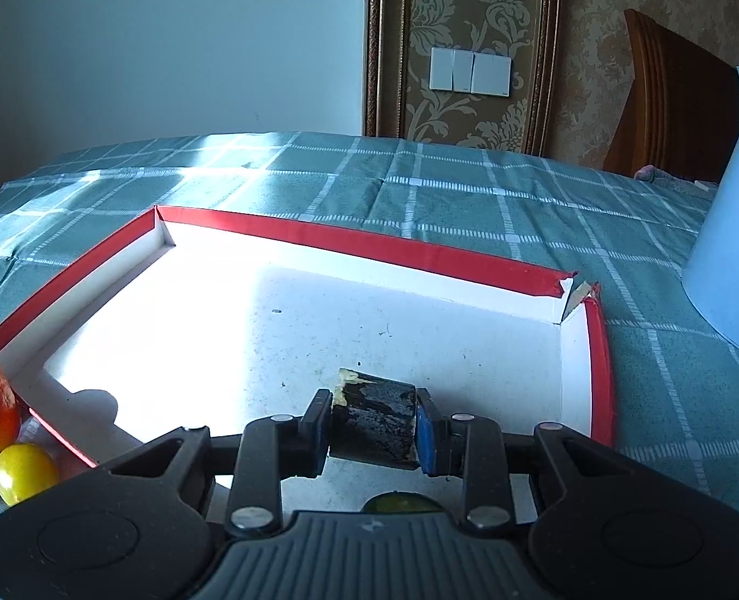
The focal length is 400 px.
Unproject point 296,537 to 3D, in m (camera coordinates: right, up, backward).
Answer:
(-0.011, -0.035, -0.051)

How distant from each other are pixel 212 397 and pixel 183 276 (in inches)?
4.59

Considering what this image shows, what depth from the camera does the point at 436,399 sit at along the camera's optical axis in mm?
190

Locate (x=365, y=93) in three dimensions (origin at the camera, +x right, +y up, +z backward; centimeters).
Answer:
(-0.8, 40.0, -70.9)

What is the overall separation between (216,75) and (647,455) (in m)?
0.905

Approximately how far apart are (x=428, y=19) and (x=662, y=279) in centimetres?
64.2

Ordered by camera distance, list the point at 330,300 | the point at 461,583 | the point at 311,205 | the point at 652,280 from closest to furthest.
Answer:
the point at 461,583
the point at 330,300
the point at 652,280
the point at 311,205

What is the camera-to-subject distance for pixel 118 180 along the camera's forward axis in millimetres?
448

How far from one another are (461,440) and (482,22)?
2.718 feet

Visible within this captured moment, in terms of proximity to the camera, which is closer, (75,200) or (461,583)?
(461,583)

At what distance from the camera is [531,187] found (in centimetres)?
42.3

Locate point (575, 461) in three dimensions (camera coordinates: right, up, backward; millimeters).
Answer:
(45, -35, -75)

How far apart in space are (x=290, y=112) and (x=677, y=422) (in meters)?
0.835

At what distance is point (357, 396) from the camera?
0.128 m

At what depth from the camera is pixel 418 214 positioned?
35.6 cm

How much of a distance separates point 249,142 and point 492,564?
590 mm

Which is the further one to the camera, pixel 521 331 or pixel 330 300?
pixel 330 300

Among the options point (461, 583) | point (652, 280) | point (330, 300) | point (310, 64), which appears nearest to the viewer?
point (461, 583)

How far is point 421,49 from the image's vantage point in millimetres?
669

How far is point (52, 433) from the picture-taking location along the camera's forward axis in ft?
0.397

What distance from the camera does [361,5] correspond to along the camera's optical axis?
0.644 m

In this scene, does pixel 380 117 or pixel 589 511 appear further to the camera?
pixel 380 117

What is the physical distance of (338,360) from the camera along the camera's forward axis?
8.22 inches
